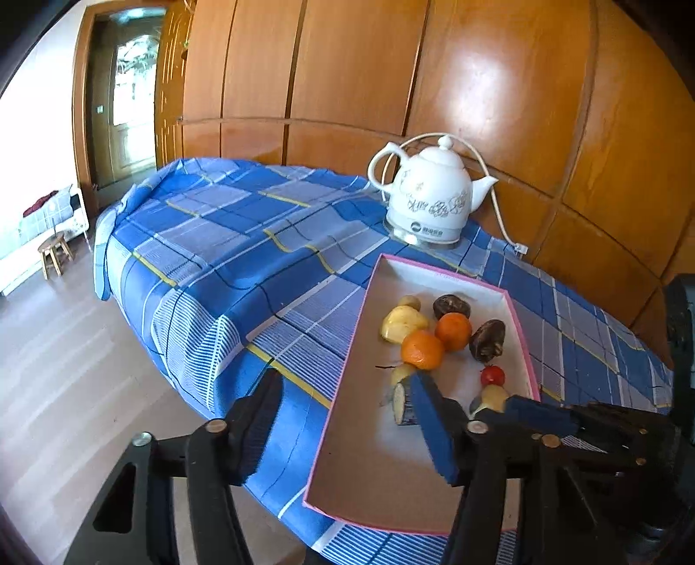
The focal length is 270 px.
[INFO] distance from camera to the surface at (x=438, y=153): 38.0 cm.
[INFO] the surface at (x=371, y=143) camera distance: 59.2 cm.
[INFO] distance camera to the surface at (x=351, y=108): 55.8 cm.
